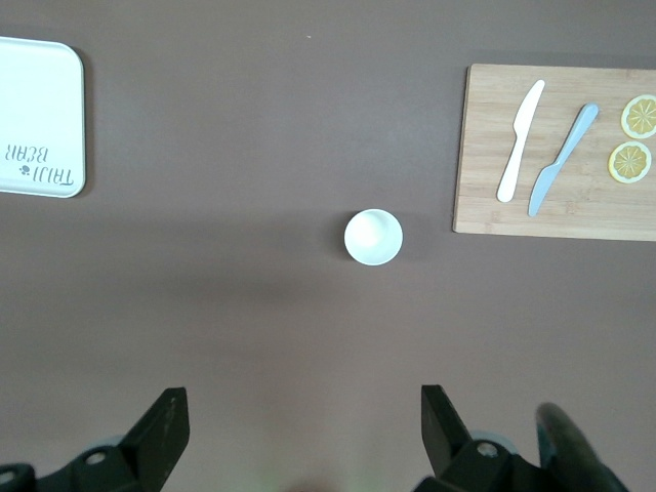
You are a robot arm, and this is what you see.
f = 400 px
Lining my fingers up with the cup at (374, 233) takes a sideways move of 3.1 inches to the right.
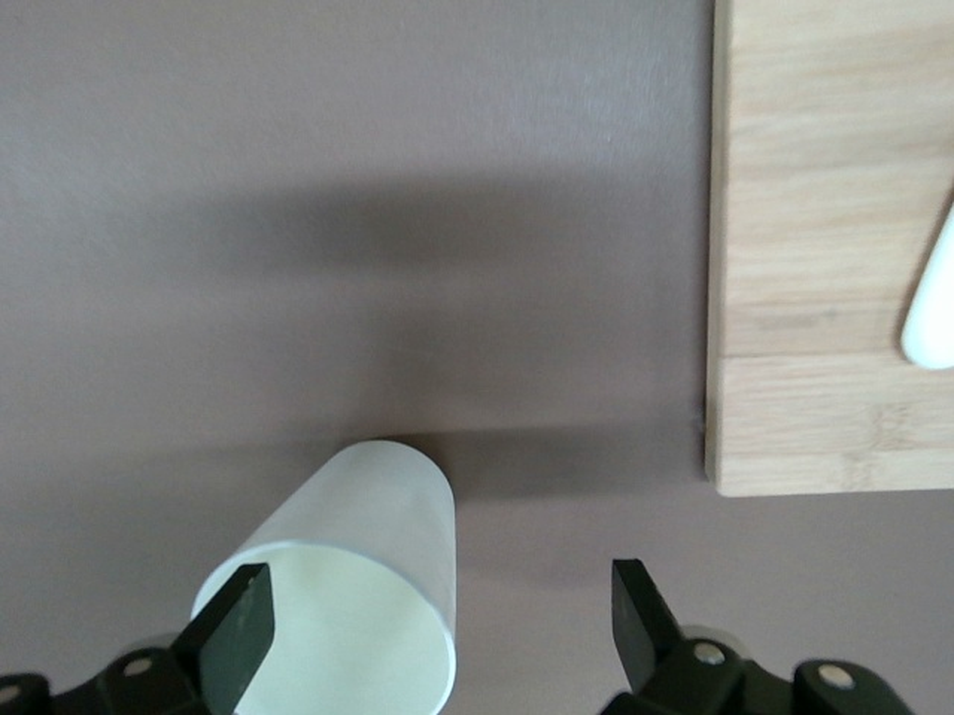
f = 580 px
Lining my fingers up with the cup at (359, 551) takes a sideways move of 0.8 inches to the left.
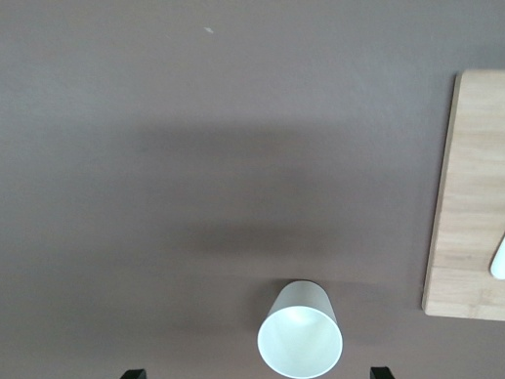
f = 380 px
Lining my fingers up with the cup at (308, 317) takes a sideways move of 1.6 inches to the right.
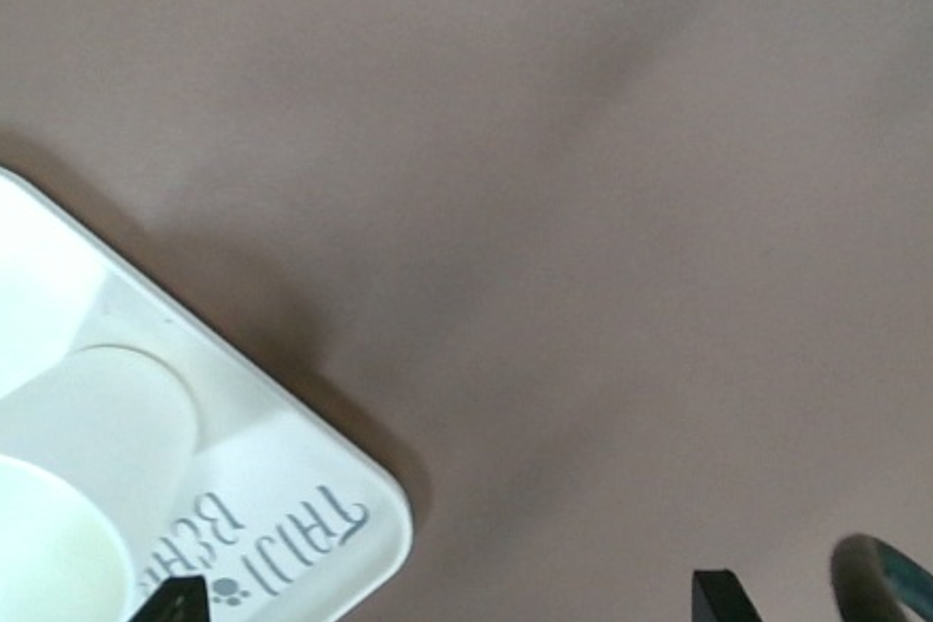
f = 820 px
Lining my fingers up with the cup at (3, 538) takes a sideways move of 6.0 inches to the left.
